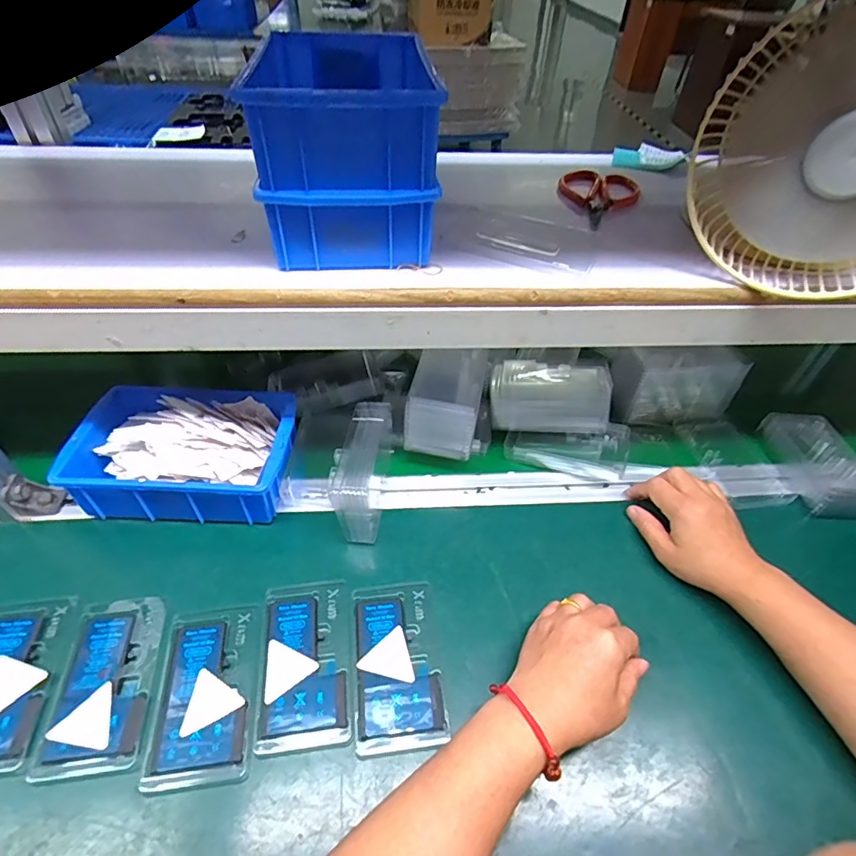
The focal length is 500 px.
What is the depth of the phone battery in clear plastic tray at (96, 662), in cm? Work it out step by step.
Edges: (147, 597), (77, 777)
True span ~ 15.2 cm
Apparent span = sqrt((147 - 77)**2 + (777 - 597)**2) = 193 px
Depth = focal length * true span / apparent span = 500 * 15.2 / 193 = 39.4 cm
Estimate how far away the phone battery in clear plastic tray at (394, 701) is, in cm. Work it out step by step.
Edges: (388, 587), (406, 751)
True span ~ 13.7 cm
Apparent span = sqrt((406 - 388)**2 + (751 - 587)**2) = 165 px
Depth = focal length * true span / apparent span = 500 * 13.7 / 165 = 41.5 cm
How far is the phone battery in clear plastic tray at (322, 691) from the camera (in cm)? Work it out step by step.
Edges: (294, 588), (304, 750)
True span ~ 13.3 cm
Apparent span = sqrt((304 - 294)**2 + (750 - 588)**2) = 162 px
Depth = focal length * true span / apparent span = 500 * 13.3 / 162 = 41.0 cm
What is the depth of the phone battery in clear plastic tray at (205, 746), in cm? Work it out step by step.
Edges: (210, 612), (191, 788)
True span ~ 13.8 cm
Apparent span = sqrt((210 - 191)**2 + (788 - 612)**2) = 177 px
Depth = focal length * true span / apparent span = 500 * 13.8 / 177 = 39.0 cm
